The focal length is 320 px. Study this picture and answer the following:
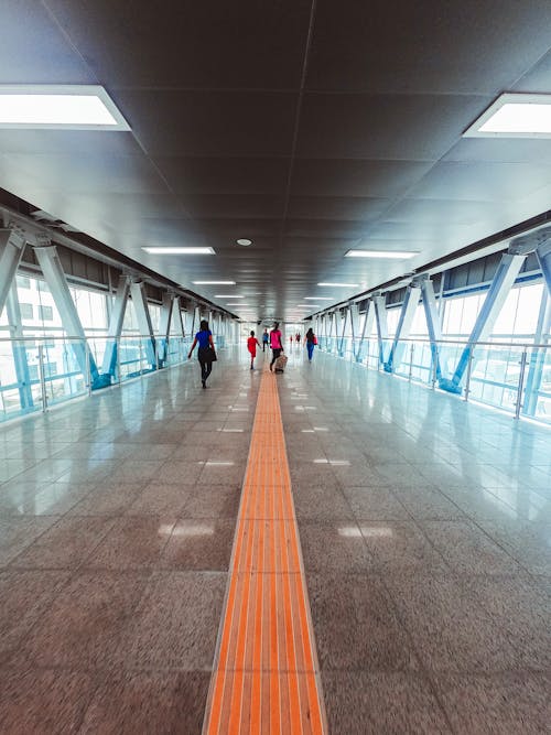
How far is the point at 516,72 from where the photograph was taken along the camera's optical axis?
2.33 m

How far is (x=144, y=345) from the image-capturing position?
10422 millimetres

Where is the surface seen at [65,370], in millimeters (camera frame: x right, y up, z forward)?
(-4212, -66, 6398)

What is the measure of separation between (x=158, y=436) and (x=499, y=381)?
21.3 feet

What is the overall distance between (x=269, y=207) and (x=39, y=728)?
533 centimetres

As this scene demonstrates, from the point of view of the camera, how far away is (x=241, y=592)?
179cm

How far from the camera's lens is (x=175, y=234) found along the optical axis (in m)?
6.34

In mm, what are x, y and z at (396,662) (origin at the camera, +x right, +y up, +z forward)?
(532, -1302, 1406)

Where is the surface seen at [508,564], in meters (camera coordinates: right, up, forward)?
(1.51, -1.28, 2.07)

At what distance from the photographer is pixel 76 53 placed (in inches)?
87.7

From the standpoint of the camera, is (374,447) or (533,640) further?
(374,447)

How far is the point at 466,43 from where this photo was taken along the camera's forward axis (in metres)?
2.11

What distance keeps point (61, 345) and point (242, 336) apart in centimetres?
6197

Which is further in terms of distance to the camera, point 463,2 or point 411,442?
point 411,442

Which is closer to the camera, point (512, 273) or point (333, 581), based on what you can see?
point (333, 581)

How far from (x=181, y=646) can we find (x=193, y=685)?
19 cm

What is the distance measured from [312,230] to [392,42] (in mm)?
3858

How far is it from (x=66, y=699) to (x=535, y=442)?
5.65m

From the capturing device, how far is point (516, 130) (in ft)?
9.76

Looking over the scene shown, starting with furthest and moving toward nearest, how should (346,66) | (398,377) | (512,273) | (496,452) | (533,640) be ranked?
(398,377), (512,273), (496,452), (346,66), (533,640)

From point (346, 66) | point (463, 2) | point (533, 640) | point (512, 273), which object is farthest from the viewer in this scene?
point (512, 273)

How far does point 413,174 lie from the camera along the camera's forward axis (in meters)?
3.85

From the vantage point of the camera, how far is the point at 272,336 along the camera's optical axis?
1205 centimetres
